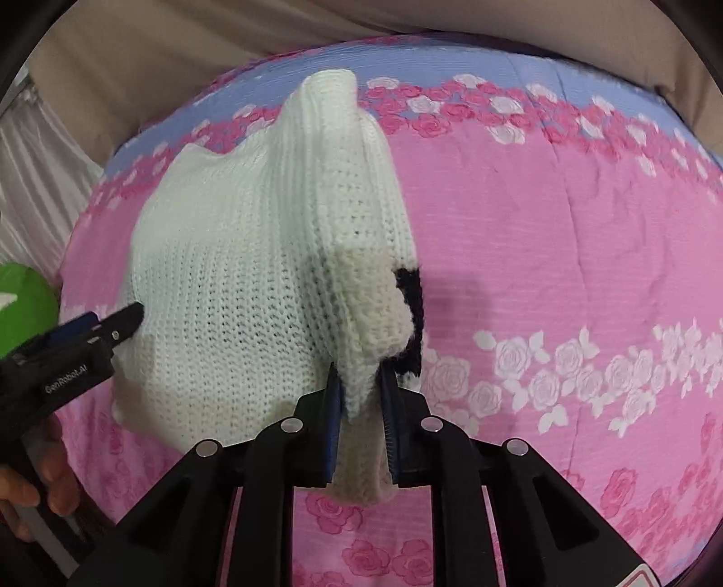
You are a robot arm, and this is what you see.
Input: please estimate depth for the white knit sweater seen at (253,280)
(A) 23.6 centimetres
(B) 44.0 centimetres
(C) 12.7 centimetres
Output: C
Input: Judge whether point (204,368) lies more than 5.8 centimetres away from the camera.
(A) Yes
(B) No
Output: A
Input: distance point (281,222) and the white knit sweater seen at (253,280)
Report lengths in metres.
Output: 0.031 metres
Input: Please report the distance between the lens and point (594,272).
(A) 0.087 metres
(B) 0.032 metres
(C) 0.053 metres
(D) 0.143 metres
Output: D
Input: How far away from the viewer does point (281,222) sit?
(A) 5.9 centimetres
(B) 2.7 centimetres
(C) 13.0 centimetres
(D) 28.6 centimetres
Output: C
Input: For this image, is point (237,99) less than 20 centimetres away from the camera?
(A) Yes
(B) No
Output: B
